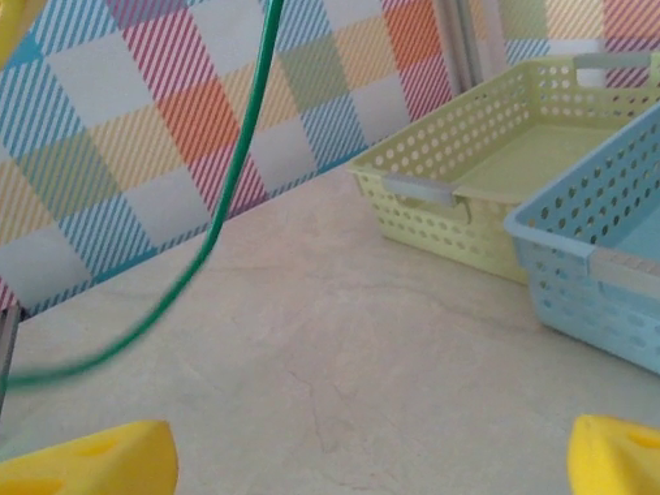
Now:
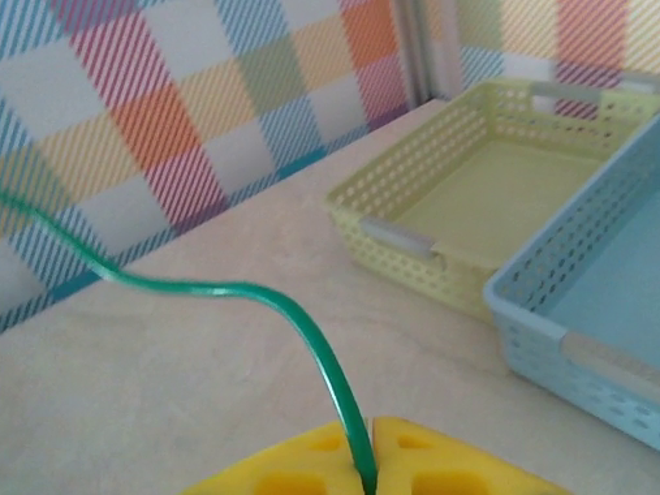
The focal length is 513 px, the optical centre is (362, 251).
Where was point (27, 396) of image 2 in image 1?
[55, 362]
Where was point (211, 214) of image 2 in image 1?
[252, 210]
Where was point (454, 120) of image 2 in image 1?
[493, 98]
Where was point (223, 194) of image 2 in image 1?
[264, 190]
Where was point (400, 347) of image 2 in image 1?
[423, 308]
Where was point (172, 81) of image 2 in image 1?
[216, 76]
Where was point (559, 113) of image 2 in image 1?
[608, 87]
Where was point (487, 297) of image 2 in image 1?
[507, 225]
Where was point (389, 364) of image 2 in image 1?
[410, 324]
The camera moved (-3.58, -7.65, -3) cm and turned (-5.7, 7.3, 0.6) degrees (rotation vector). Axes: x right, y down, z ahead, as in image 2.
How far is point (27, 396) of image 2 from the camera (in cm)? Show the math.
Same point in image 1: (55, 362)
Lens distortion: small
With the camera's turn undone = (55, 362) rotated by (5.7, -7.3, -0.6) degrees = (-34, 321)
Disparity in y = 321 - 396 = -75 px
Pixels from centre = 321 - 251 = 70 px
Depth = (focal length × move down - pixels from centre × move ahead) / disparity = (513 × (-7.65) - 70 × (-3)) / (-75) = (-3924.45 - (-210)) / (-75) = -3714.45 / (-75) = 49.5 cm
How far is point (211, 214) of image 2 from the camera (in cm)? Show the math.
Same point in image 1: (252, 210)
Lens distortion: small
With the camera's turn undone = (252, 210) rotated by (5.7, -7.3, -0.6) degrees = (179, 157)
Disparity in y = 157 - 214 = -57 px
Pixels from centre = 157 - 251 = -94 px
Depth = (focal length × move down - pixels from centre × move ahead) / disparity = (513 × (-7.65) - (-94) × (-3)) / (-57) = (-3924.45 - 282) / (-57) = -4206.45 / (-57) = 73.8 cm
